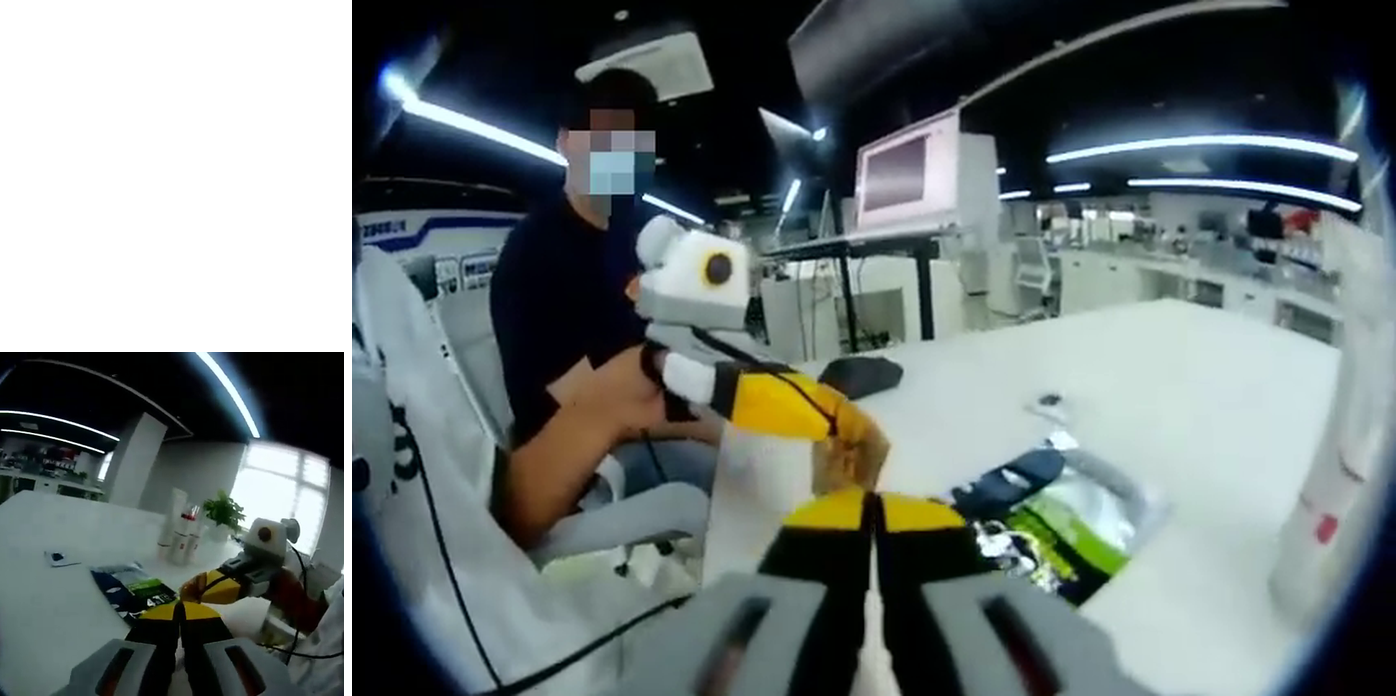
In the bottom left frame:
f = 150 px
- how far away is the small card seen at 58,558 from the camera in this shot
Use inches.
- 8.4 inches
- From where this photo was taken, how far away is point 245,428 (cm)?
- 230.7 centimetres
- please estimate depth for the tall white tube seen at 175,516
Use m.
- 0.399 metres
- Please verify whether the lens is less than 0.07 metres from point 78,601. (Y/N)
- N
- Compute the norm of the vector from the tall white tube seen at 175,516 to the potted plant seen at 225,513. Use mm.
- 803 millimetres
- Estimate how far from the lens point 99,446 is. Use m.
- 4.415 metres
